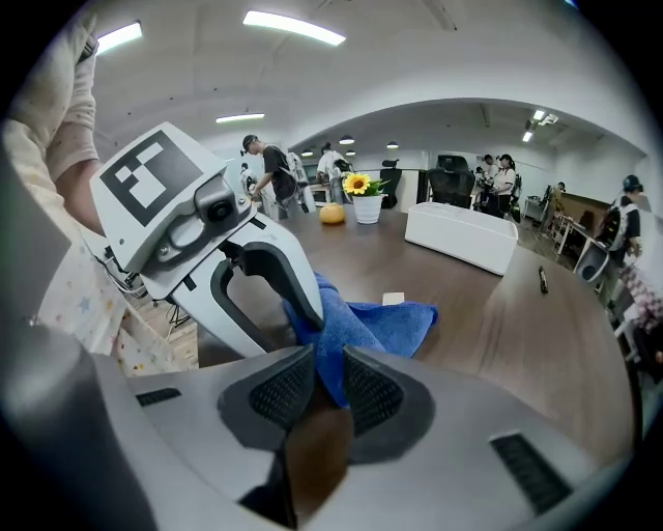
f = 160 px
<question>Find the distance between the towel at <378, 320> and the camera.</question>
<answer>0.171 m, roughly.</answer>
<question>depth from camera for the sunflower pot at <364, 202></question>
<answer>About 0.494 m from the camera.</answer>
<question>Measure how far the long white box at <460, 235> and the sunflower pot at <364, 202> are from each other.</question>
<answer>About 0.314 m apart.</answer>
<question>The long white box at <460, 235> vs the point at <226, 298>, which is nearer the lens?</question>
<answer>I'd say the point at <226, 298>.</answer>
